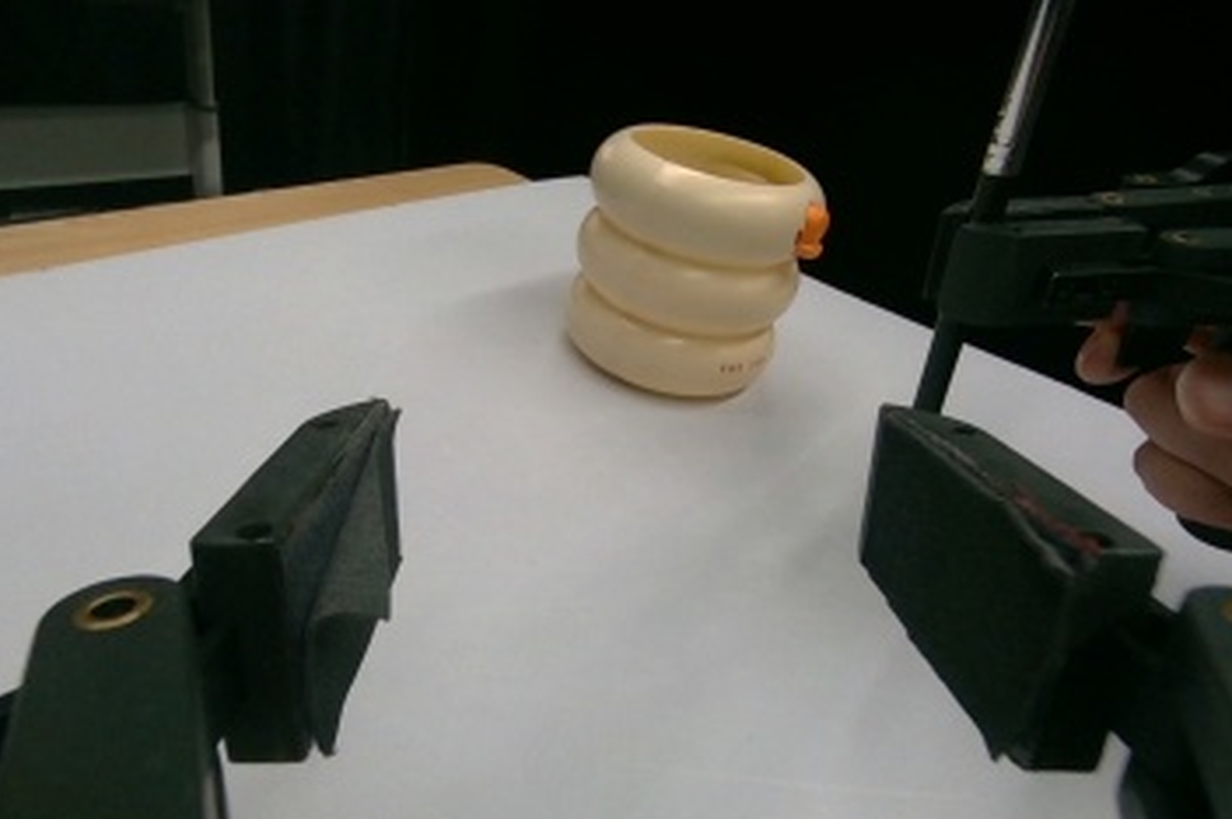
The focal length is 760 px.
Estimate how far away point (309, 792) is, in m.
0.173
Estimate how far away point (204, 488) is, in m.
0.248
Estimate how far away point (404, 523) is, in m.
0.252
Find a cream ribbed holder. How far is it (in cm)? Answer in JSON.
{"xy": [708, 218], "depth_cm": 29.4}
